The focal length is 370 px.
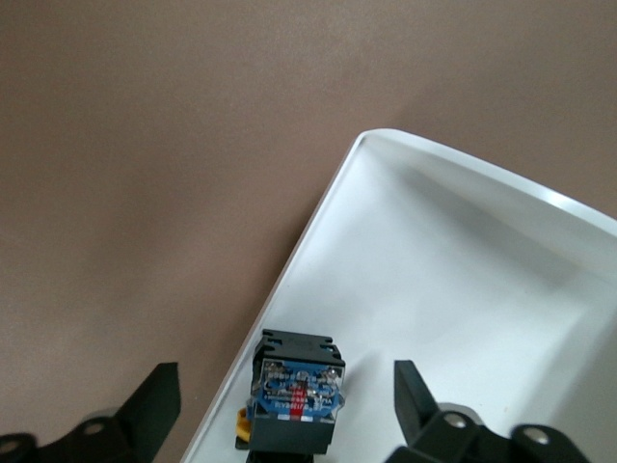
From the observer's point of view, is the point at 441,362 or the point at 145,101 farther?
the point at 145,101

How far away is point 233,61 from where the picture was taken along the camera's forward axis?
0.224 metres

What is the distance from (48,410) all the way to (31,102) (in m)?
0.195

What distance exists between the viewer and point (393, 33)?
0.764 ft

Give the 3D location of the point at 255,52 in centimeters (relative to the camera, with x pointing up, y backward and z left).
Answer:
(10.9, -22.5, 3.3)

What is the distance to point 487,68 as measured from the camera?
24.3 centimetres

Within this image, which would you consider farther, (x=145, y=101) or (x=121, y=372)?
(x=121, y=372)

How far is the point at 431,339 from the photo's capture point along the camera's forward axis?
18.0 cm

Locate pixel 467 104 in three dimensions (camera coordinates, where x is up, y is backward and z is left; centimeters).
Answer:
(8.5, -24.5, -10.3)

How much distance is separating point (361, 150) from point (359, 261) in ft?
0.159

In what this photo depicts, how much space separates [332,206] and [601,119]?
228 millimetres

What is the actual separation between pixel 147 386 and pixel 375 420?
11.1 centimetres

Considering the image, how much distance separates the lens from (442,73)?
0.240 m

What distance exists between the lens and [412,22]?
233 mm

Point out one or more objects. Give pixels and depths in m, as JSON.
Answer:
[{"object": "open drawer", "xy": [453, 281], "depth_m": 0.176}]

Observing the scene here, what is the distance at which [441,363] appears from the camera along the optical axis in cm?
18.2

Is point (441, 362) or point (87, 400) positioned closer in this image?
point (441, 362)

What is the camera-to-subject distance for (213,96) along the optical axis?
226 millimetres
